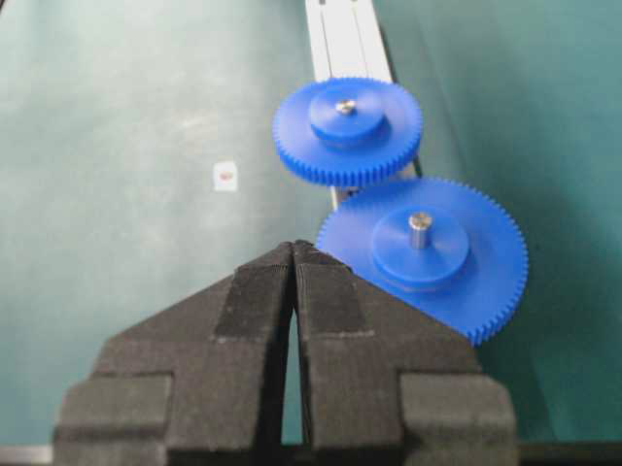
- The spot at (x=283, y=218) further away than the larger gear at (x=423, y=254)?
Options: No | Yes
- Yes
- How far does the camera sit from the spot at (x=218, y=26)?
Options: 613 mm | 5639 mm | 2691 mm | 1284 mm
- 613 mm
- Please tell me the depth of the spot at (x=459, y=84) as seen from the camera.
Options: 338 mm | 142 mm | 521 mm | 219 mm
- 521 mm
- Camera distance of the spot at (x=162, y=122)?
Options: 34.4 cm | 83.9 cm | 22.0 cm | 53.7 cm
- 53.7 cm
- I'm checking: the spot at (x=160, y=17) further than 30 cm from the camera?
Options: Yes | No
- Yes
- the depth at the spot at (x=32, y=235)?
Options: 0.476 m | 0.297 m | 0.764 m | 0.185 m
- 0.476 m
